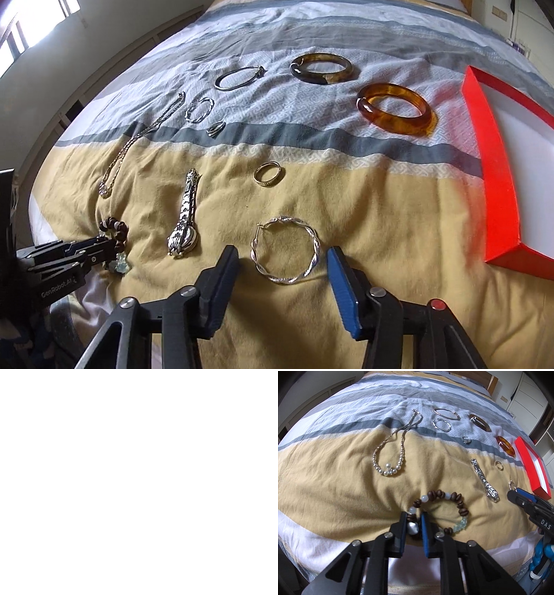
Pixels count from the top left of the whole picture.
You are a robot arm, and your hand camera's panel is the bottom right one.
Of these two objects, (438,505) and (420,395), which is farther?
(420,395)

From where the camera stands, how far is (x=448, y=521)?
4.11 inches

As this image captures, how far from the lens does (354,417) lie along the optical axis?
6.53 inches

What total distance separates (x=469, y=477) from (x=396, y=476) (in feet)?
0.305

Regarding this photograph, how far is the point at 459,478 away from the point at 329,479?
17.0 cm

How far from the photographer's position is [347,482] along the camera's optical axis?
0.106m

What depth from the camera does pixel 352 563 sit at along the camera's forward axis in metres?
0.044

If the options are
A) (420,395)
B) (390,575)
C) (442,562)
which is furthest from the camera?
(420,395)

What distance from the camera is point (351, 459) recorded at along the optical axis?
0.398 feet

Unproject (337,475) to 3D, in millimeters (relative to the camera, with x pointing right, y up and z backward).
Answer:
(-100, 15, -110)

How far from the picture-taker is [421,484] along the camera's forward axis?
0.114 m

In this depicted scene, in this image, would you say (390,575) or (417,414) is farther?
(417,414)

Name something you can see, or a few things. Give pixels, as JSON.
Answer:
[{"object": "red cardboard box", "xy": [527, 467]}]

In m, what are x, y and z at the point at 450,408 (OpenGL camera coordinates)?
(0.109, 0.238, -0.238)

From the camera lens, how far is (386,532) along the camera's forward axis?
0.254 feet

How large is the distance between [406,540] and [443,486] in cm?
7.1

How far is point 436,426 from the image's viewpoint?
0.586 ft

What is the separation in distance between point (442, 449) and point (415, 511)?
0.315ft
